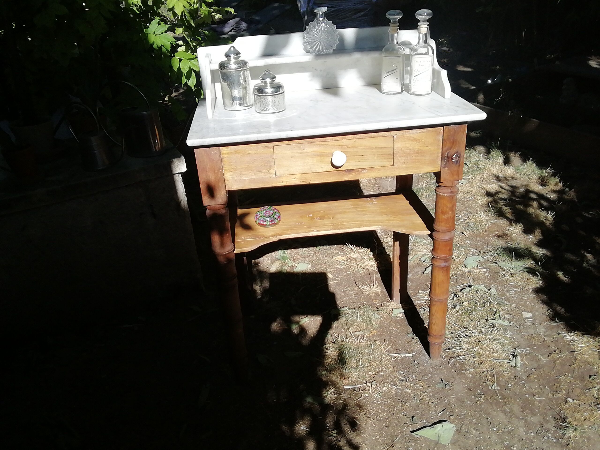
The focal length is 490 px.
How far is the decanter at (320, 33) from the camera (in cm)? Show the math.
Edge pixels: (320, 7), (320, 54)
True size ≈ 13.3 cm
Apparent size = 54 − 7 = 47 px
Depth = focal length × true size / apparent size = 490 × 13.3 / 47 = 138.7 cm
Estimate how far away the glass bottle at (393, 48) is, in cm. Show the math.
Edge pixels: (395, 9), (391, 94)
True size ≈ 23.5 cm
Apparent size = √((395 − 391)² + (94 − 9)²) = 85 px
Depth = focal length × true size / apparent size = 490 × 23.5 / 85 = 135.5 cm
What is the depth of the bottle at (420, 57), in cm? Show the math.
Edge pixels: (424, 9), (419, 95)
True size ≈ 23.4 cm
Apparent size = √((424 − 419)² + (95 − 9)²) = 86 px
Depth = focal length × true size / apparent size = 490 × 23.4 / 86 = 133.3 cm
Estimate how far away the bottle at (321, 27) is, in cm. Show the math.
Edge pixels: (320, 7), (320, 54)
True size ≈ 13.3 cm
Apparent size = 54 − 7 = 47 px
Depth = focal length × true size / apparent size = 490 × 13.3 / 47 = 138.7 cm
